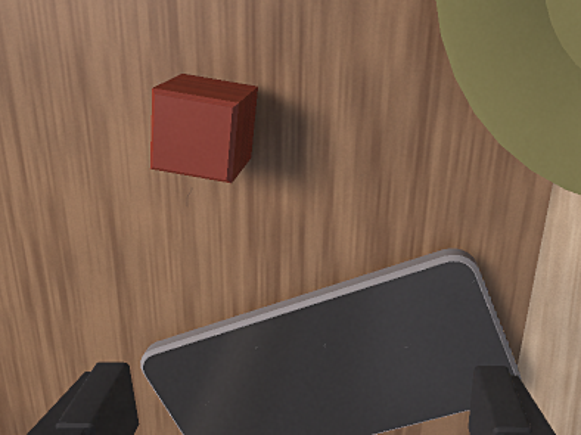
image from the wrist: is it up or down to get on the block Up.
Are my finger tips less than 250 millimeters off from the phone? Return a boolean. True
So how far away from us is the block in this picture? I need it in mm. 169 millimeters.
